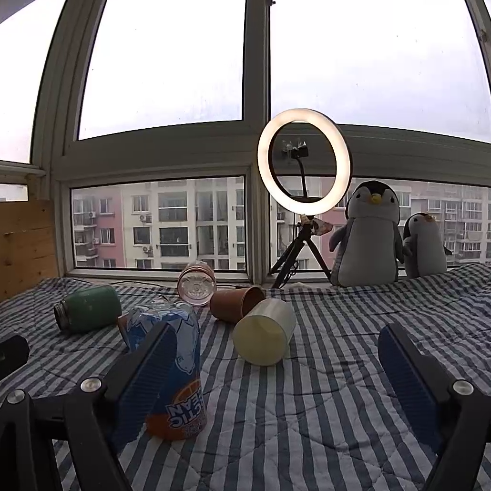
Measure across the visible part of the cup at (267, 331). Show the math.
True size ≈ 7.1 cm
Edges: (237, 322), (290, 339)
Size in pixels = √((290 - 237)² + (339 - 322)²) = 56 px
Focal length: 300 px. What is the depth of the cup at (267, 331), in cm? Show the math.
Depth = focal length × true size / size in pixels = 300 × 7.1 / 56 = 38.0 cm
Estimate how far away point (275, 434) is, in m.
0.24
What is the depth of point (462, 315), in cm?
47.8
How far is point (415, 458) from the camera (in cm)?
18.3
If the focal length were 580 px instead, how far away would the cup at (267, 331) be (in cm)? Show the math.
Depth = focal length × true size / size in pixels = 580 × 7.1 / 56 = 73.5 cm
